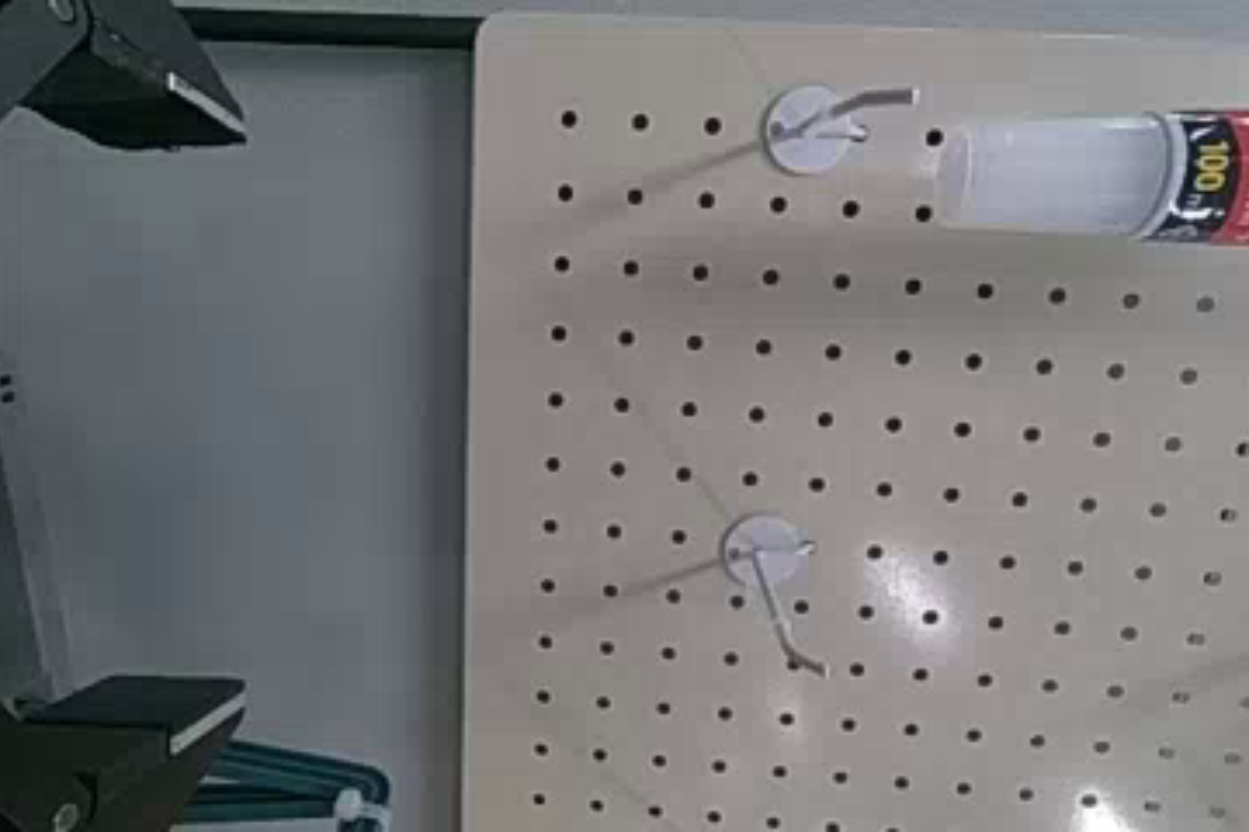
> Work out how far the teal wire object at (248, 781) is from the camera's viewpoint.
25.0 cm
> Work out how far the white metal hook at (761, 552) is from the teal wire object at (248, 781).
21.4 cm
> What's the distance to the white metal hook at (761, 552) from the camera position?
33.1 cm
